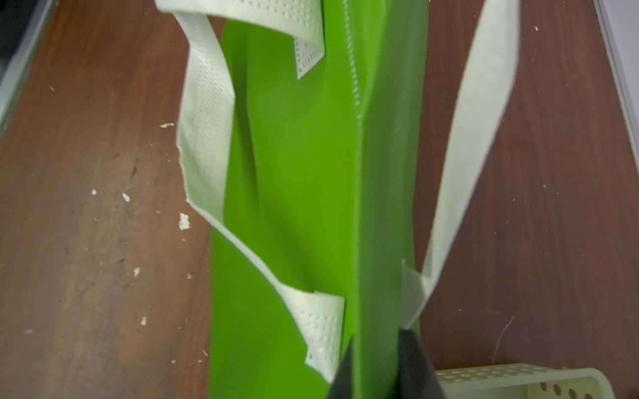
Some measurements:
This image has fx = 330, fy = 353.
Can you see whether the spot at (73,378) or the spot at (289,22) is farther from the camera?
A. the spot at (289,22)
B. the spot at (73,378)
B
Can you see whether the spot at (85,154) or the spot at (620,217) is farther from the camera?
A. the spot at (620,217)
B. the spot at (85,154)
A
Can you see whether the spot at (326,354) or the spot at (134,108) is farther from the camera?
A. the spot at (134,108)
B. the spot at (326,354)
A
